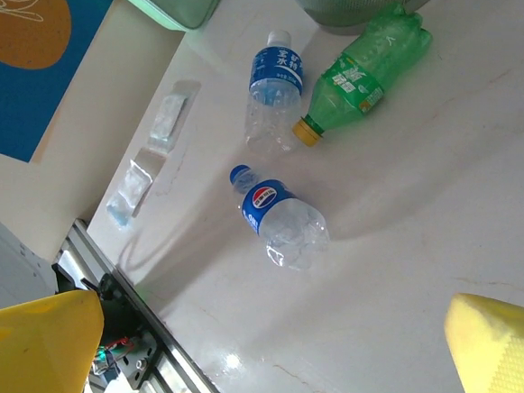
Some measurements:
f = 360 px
Before approaching the green bottle at x=365, y=70, how far must I move horizontally and vertically to be lined up in cm? A rough figure will do.
right 9 cm / up 2 cm
How far forward until the jaws are level with the green bottle at x=365, y=70 in cm? A rough figure will do.
28 cm
